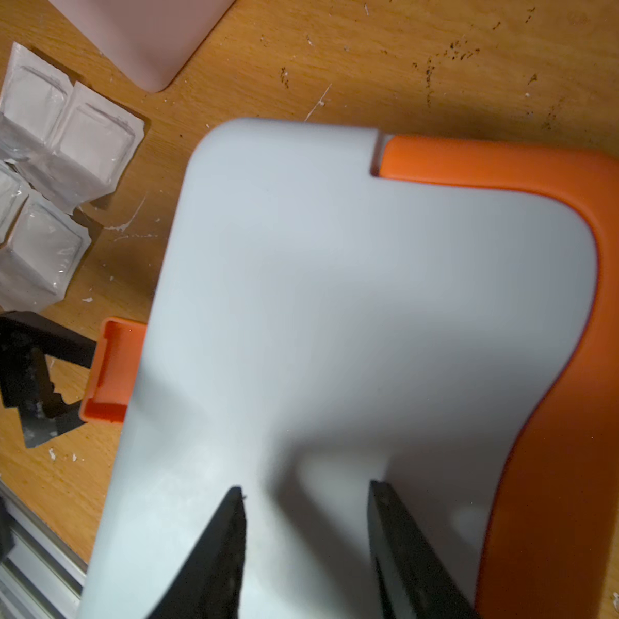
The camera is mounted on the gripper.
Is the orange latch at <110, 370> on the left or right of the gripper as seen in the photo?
left
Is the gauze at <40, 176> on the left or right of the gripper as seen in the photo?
left
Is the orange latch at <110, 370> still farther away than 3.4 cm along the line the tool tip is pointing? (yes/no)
yes
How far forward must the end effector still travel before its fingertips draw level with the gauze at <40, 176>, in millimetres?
roughly 285 mm
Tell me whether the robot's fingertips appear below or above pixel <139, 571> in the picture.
above
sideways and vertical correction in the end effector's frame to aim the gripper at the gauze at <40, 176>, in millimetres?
254 mm to the left, then 44 mm up
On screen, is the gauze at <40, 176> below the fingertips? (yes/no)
no
